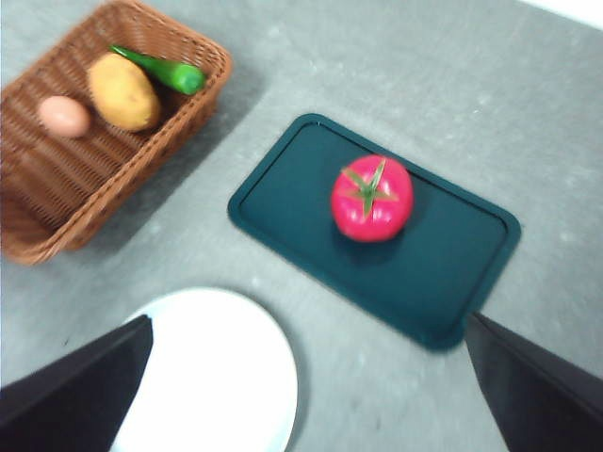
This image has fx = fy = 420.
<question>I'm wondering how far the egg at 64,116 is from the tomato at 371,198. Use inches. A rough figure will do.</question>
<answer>About 13 inches apart.</answer>
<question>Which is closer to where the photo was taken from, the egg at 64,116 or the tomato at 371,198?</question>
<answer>The tomato is closest.</answer>
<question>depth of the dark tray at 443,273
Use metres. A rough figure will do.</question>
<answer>The dark tray at 443,273 sits about 0.41 metres away.</answer>
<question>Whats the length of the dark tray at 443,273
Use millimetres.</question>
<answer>Probably 265 millimetres.</answer>
